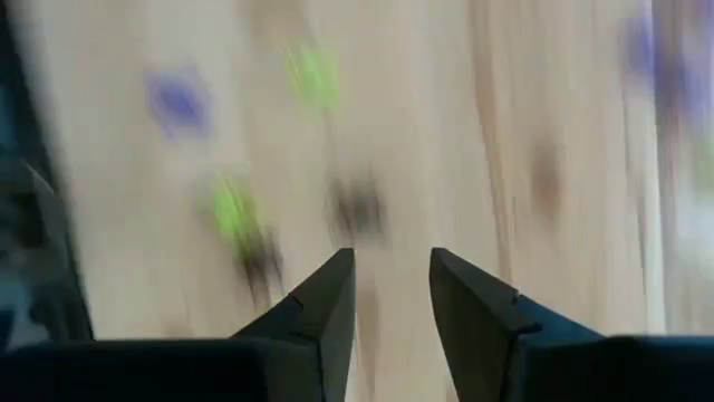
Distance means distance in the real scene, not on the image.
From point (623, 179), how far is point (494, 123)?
0.080 meters

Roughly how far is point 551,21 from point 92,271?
271 millimetres

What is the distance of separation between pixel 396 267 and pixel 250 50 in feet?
0.438

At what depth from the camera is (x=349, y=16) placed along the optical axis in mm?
179

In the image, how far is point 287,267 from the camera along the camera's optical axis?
0.191 m

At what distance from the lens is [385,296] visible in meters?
0.196

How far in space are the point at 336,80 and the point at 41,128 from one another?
14.7 cm

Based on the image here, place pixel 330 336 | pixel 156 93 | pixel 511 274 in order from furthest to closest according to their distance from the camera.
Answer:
pixel 511 274 > pixel 156 93 > pixel 330 336

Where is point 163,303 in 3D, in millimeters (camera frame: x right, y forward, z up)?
(-107, 189, -54)

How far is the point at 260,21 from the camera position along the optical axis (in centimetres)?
17.6

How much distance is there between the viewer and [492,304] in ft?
0.229

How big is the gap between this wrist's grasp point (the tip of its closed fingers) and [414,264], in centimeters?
8.9

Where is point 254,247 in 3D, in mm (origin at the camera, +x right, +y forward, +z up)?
(-58, 189, -24)

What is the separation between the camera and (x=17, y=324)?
183mm

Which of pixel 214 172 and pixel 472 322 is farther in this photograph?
pixel 214 172

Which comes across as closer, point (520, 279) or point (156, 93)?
point (156, 93)

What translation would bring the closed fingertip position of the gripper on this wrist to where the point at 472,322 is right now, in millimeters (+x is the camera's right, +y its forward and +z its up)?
(12, -35, -7)

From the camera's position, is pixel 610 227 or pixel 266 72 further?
pixel 610 227

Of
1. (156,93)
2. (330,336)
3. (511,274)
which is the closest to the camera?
(330,336)

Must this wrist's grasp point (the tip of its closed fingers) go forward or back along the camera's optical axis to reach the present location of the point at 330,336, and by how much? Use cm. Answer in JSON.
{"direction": "back", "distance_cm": 4.5}

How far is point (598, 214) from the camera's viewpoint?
0.199 m

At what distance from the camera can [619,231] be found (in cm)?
20.0

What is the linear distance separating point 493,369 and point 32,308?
0.748 ft

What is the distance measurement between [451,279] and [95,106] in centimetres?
19.0

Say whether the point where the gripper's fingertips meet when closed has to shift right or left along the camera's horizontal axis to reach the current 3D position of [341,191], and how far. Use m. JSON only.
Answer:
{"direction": "left", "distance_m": 0.023}

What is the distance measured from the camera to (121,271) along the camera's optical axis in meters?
0.186

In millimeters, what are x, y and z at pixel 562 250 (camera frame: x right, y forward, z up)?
(110, 200, -28)
